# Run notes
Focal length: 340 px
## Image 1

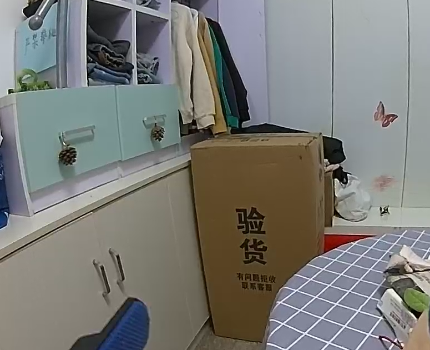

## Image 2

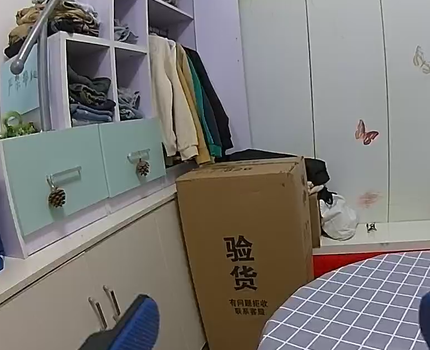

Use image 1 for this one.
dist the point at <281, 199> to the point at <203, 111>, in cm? 50.1 cm.
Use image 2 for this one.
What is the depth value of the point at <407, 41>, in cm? 149.1 cm.
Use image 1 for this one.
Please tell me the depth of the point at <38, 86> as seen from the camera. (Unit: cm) 92.7 cm.
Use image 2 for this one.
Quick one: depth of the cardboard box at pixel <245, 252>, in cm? 122.3 cm.
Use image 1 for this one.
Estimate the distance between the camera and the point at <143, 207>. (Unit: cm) 103.7 cm.
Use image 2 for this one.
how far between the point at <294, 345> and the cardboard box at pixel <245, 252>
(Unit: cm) 80.2 cm.
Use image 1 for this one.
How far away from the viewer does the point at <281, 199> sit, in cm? 115.1 cm.
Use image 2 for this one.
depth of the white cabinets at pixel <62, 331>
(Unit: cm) 70.7 cm.
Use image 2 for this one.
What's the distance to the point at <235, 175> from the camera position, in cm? 117.7 cm.
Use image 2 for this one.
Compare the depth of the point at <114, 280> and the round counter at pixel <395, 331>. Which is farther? The point at <114, 280>.
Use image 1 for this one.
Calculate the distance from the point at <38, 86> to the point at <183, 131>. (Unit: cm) 66.0 cm.
